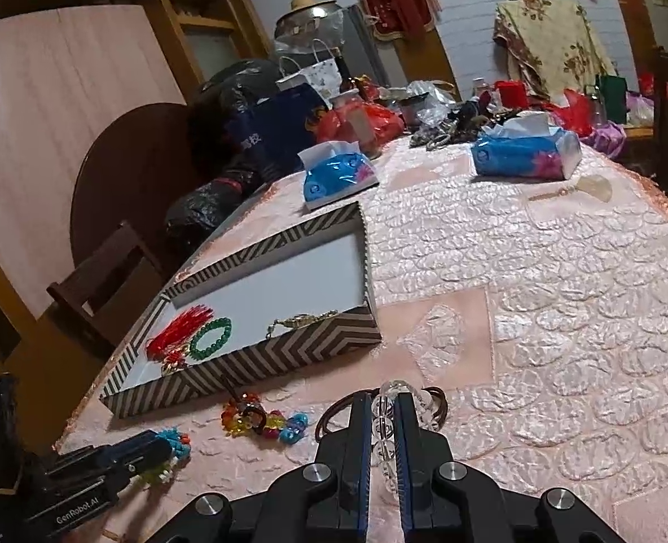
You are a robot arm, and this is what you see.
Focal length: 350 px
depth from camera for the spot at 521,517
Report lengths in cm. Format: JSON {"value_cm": 5.3}
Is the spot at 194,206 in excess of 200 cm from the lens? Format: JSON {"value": false}
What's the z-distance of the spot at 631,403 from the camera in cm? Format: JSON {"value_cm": 12.4}
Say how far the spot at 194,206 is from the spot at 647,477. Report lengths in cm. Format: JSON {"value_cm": 114.7}
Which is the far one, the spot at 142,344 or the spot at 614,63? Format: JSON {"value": "spot at 614,63"}
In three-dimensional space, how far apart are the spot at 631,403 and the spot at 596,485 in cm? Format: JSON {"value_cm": 5.2}
